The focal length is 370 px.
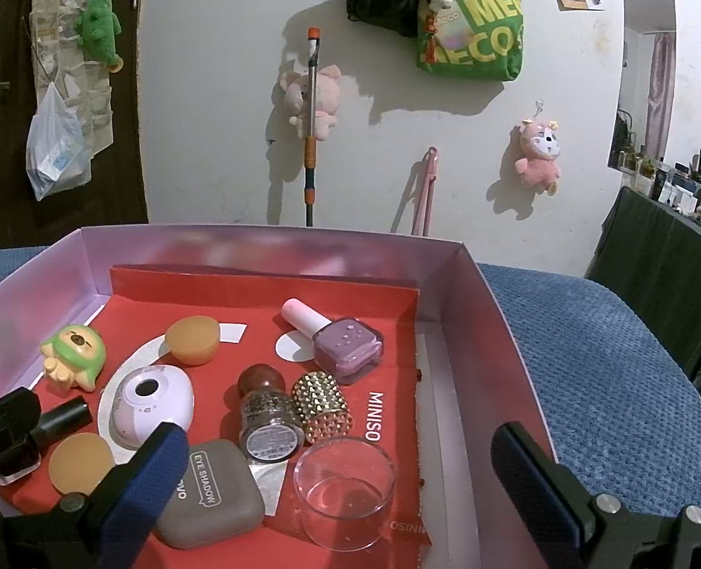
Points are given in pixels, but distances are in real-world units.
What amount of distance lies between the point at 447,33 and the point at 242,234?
0.95 metres

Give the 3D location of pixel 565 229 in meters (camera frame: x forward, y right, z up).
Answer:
(1.230, 0.820, 0.227)

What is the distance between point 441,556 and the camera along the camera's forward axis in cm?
12.0

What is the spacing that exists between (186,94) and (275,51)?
1.156 feet

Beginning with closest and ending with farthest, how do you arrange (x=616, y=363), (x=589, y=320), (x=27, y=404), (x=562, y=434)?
(x=27, y=404) < (x=562, y=434) < (x=616, y=363) < (x=589, y=320)

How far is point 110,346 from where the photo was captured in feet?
0.74

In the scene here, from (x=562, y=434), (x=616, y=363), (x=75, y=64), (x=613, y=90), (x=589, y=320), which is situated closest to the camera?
(x=562, y=434)

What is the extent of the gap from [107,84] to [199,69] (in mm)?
328

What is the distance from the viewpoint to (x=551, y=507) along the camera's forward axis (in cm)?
6.4

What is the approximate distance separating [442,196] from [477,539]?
120.4cm

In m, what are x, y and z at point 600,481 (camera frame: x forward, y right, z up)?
(0.149, 0.143, -0.106)

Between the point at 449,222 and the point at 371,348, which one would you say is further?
the point at 449,222

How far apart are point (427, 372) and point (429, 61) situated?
0.97 meters

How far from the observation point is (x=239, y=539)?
122 millimetres

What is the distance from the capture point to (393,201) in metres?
1.25

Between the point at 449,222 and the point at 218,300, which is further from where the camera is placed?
the point at 449,222

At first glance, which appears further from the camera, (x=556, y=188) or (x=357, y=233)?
(x=556, y=188)

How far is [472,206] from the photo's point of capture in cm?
123.0

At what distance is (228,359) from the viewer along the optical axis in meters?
0.23

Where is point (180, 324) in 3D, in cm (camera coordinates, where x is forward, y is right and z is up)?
(22.6, -11.3, -2.5)

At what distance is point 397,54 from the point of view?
1002 mm

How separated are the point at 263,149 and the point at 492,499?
125.1 cm

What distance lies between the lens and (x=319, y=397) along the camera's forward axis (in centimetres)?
17.0
